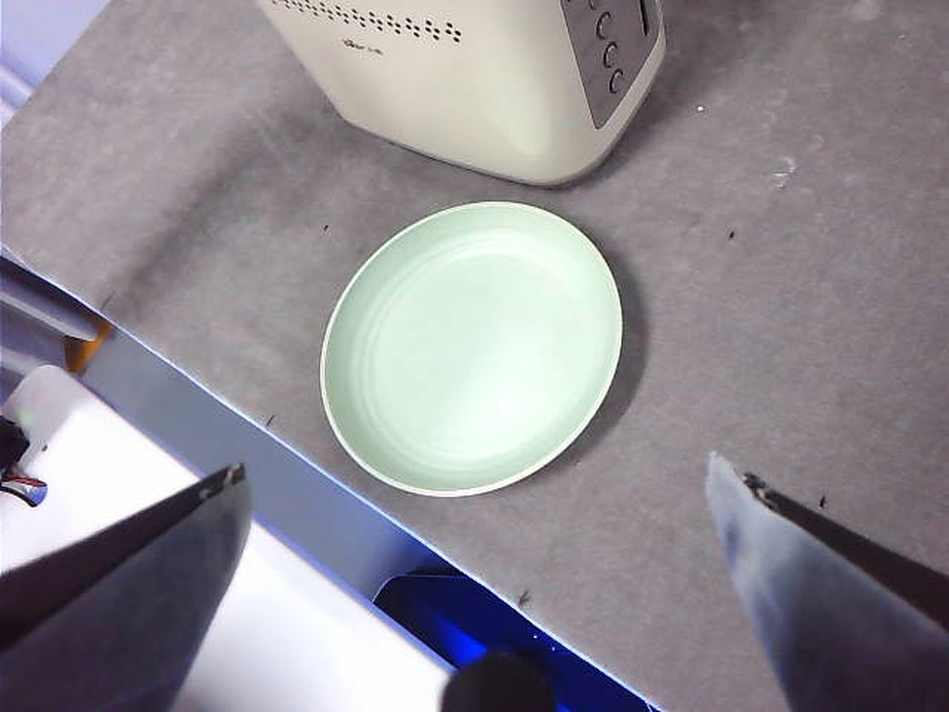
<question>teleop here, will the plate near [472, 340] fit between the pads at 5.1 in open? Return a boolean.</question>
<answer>False</answer>
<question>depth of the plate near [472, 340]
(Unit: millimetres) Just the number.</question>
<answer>436</answer>
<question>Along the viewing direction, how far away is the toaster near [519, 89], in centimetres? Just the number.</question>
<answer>36.6</answer>
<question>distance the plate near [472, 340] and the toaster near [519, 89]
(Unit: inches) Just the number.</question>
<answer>6.1</answer>
